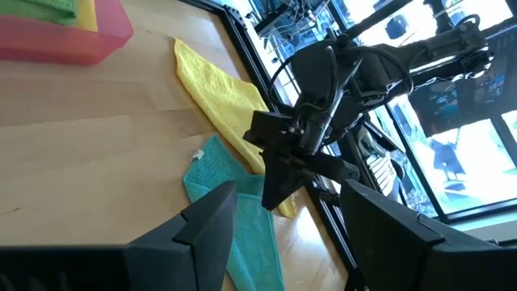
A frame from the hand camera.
If the wrist turned the camera away from the bright green towel at (56, 11), would it be turning left or right?
A) left
B) right
B
Suppose a robot drags the bright green towel at (56, 11) a little to the right. Relative to the image, is that away from the centre or toward the centre?
A) away from the centre
B) toward the centre
B
